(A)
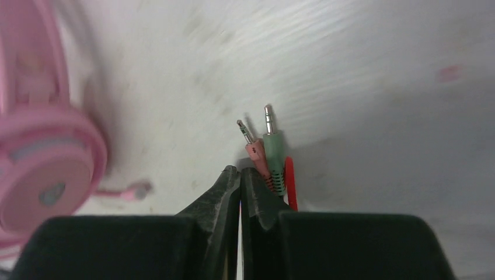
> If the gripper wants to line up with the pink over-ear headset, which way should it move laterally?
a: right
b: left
b
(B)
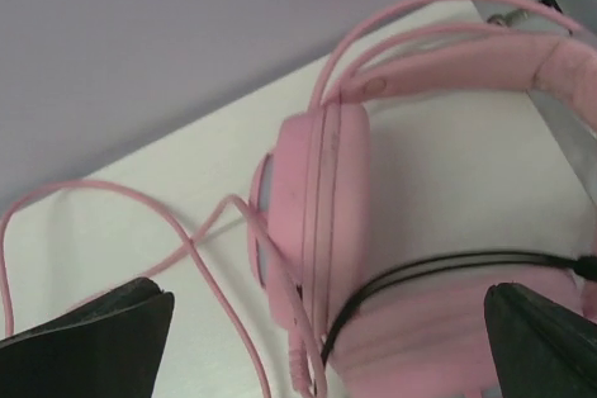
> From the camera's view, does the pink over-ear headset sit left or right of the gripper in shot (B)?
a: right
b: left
a
